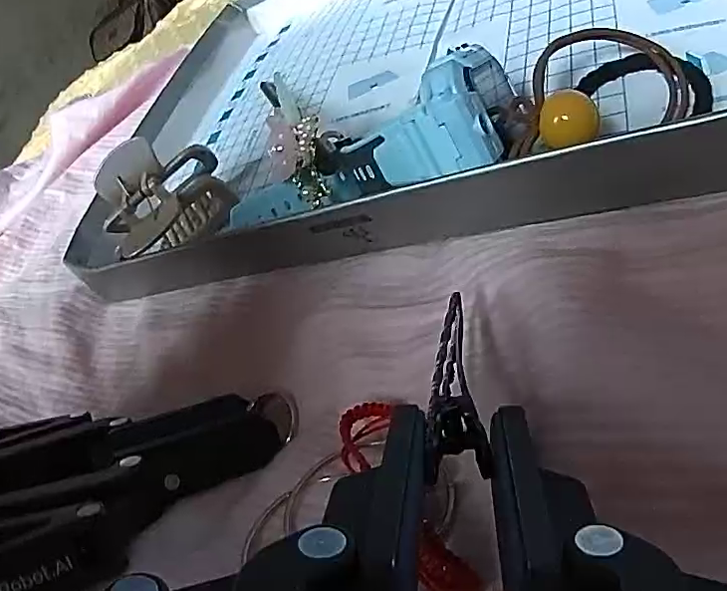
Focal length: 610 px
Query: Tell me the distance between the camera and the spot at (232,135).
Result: 33.1 centimeters
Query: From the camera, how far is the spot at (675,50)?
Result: 18.6 centimeters
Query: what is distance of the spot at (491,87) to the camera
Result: 17.2 centimeters
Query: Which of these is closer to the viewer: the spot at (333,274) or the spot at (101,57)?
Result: the spot at (333,274)
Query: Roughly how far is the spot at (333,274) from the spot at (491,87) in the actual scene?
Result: 8.3 centimeters
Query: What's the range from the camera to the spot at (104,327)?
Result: 29.2 centimeters
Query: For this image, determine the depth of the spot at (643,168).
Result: 14.4 centimeters
